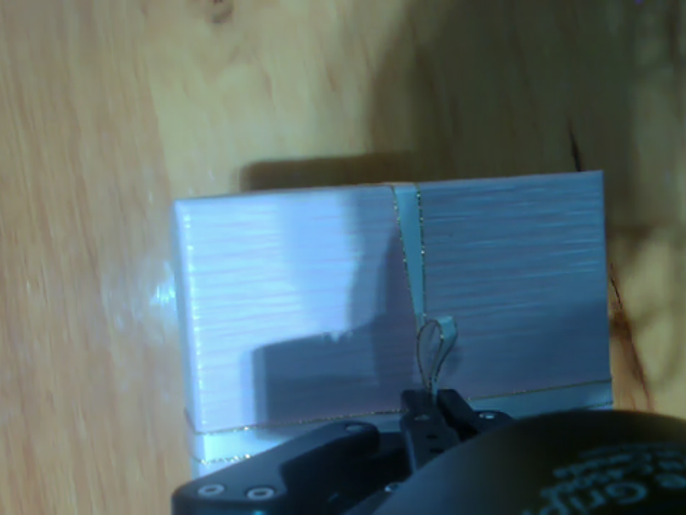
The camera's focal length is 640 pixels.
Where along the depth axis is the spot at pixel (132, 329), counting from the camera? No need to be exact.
13 inches
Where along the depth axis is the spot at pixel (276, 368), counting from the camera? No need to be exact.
7 inches
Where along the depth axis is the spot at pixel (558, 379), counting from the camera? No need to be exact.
7 inches
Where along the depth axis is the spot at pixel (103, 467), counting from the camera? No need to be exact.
14 inches
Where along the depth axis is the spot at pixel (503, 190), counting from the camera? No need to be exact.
7 inches
